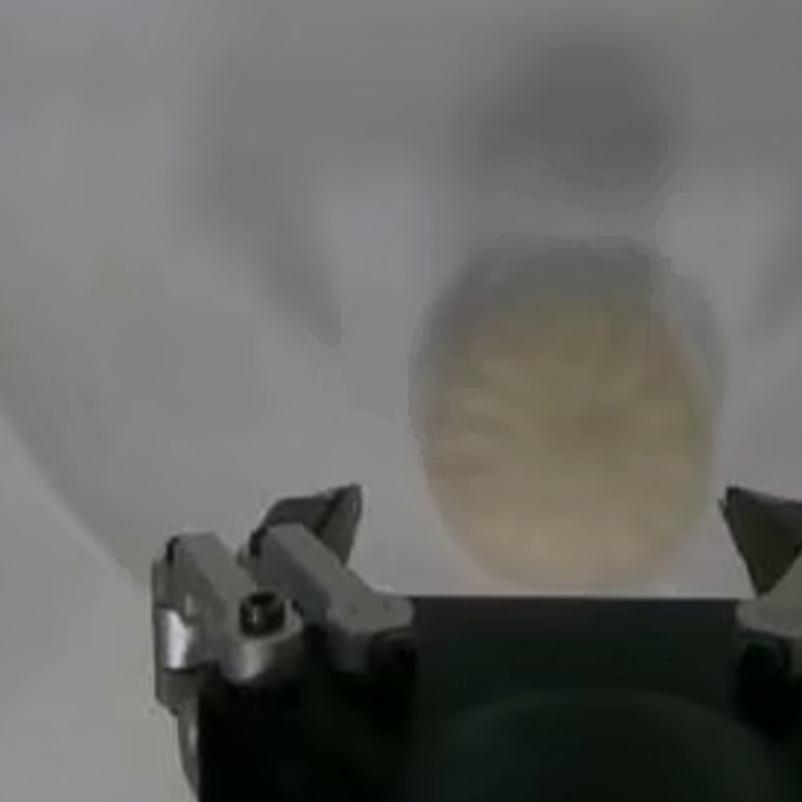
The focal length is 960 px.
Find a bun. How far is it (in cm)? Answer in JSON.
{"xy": [564, 421], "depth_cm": 28.0}
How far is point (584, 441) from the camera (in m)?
0.280
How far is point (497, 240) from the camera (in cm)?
27.9
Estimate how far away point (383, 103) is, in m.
0.274
